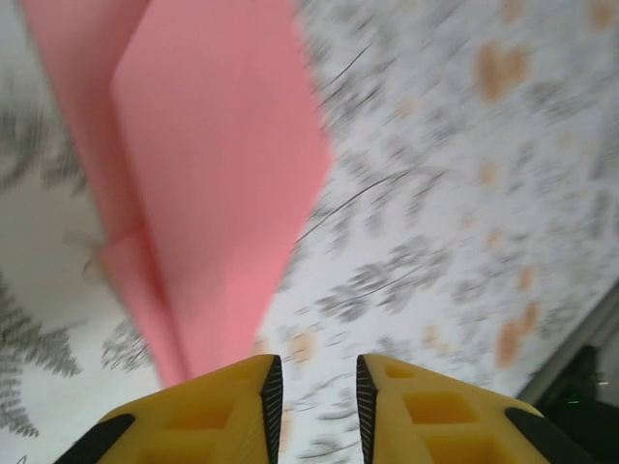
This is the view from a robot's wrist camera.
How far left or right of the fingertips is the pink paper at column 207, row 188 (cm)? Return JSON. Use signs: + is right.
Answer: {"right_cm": -4.1}
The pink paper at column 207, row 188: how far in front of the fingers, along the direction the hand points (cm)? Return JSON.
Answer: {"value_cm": 6.1}
